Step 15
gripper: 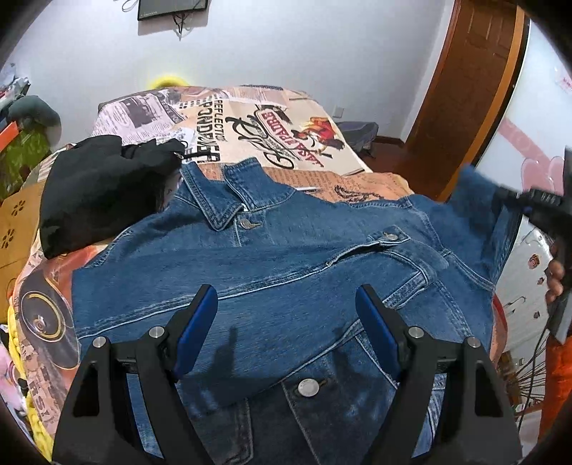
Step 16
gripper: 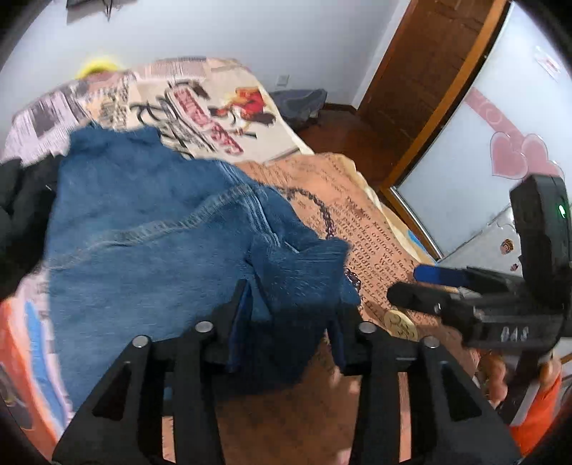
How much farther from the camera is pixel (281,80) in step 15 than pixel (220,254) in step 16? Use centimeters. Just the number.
109.4
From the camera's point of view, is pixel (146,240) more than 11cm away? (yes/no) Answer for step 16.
Yes.
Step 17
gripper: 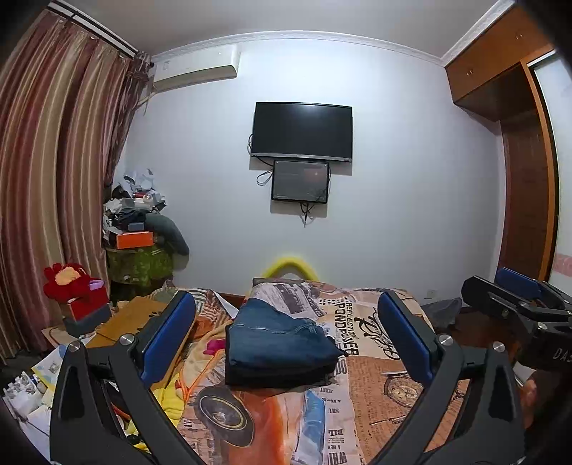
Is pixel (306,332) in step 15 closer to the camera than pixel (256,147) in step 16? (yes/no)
Yes.
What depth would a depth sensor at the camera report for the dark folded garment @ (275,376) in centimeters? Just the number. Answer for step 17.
41.0
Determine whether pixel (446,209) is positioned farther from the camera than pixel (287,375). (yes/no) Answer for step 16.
Yes.
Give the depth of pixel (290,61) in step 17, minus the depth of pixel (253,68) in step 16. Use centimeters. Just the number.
28.9
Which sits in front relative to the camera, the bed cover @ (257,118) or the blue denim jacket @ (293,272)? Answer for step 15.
blue denim jacket
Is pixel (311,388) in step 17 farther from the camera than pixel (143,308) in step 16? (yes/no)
Yes.
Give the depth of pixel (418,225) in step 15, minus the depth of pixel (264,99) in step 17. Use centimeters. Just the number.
-125.4
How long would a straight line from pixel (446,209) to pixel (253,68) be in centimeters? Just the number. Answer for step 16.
147.2
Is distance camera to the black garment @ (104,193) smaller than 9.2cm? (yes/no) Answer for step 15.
No.
